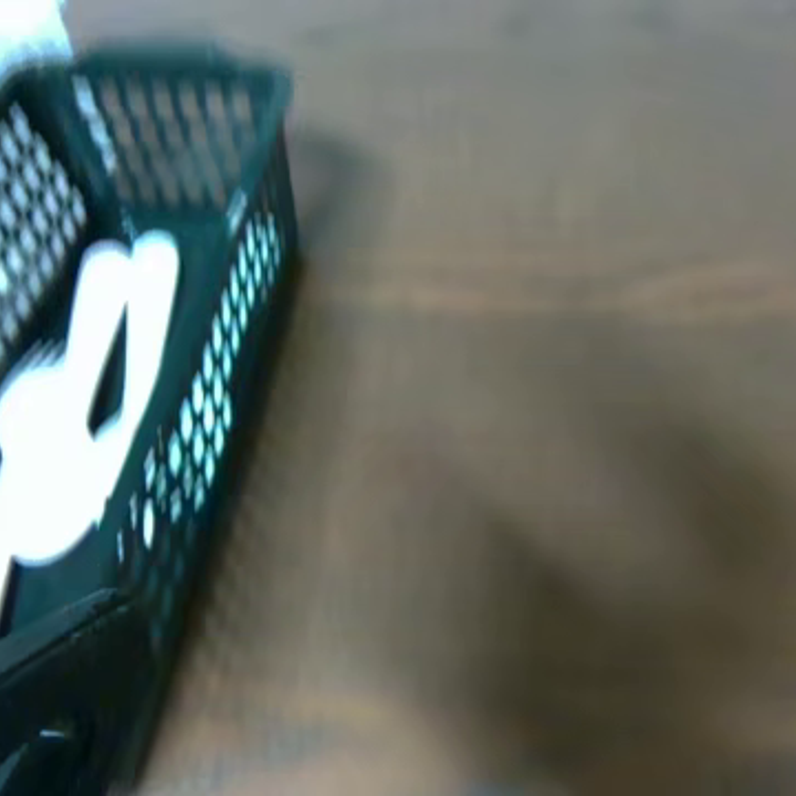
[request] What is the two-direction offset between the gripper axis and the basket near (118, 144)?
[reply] Left 17 centimetres / up 4 centimetres.
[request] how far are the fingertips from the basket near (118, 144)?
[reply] 33 centimetres.
